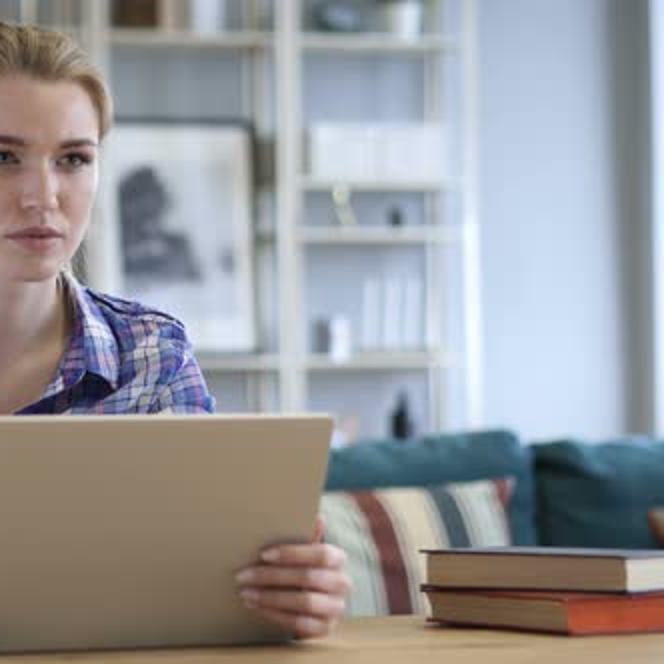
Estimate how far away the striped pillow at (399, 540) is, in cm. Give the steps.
Opposite edges: (325, 537), (510, 537)
True size: about 33.3 cm
Size in the image = 510 - 325 = 185 px
Focal length: about 2790 px
Depth = focal length * true size / size in the image = 2790 * 33.3 / 185 = 502.2 cm
